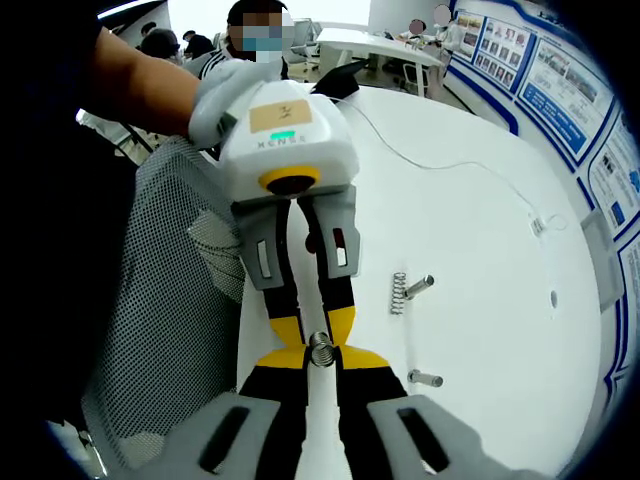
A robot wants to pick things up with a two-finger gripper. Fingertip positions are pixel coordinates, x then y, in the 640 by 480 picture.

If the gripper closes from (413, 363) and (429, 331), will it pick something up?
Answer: No

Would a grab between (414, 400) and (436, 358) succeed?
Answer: Yes

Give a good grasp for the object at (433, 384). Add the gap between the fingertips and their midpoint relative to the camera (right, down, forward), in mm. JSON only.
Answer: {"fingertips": [[420, 391], [425, 366]], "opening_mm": 29, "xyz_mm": [104, 138, 173]}

